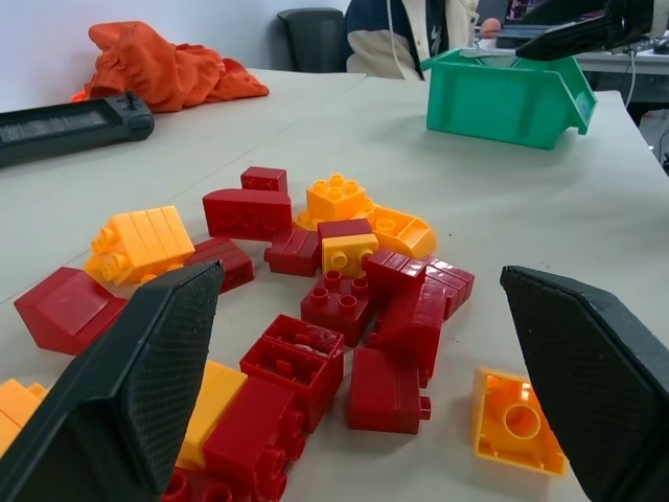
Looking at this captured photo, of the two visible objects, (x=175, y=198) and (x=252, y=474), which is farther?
(x=175, y=198)

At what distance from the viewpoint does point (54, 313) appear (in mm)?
198

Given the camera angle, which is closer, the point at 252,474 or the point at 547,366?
the point at 547,366

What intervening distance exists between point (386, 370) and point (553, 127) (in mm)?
378

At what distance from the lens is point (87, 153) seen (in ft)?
1.542

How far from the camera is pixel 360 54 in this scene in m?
1.147

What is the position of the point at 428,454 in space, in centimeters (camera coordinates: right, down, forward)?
(3.7, 8.1, 16.3)

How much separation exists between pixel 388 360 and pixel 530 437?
0.202 feet

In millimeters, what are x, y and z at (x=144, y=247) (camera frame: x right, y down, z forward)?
(-105, -3, 229)

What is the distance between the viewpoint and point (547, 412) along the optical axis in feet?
0.266

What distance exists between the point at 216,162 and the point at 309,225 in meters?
0.186

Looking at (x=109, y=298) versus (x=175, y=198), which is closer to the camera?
(x=109, y=298)

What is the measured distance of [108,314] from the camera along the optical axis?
0.687 feet

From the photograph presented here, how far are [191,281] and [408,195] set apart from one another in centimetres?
29.5

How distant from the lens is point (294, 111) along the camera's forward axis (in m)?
0.607

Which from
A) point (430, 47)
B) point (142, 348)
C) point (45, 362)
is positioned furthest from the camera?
point (430, 47)

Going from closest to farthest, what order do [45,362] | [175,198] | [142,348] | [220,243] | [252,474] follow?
[142,348] → [252,474] → [45,362] → [220,243] → [175,198]

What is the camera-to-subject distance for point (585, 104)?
491 mm

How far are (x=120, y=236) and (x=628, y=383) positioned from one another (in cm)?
23.1

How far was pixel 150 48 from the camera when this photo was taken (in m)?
0.572

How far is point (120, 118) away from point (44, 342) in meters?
0.354

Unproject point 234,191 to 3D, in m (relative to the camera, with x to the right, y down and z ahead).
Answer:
(-0.072, -0.043, 0.298)

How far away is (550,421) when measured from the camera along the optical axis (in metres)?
0.080
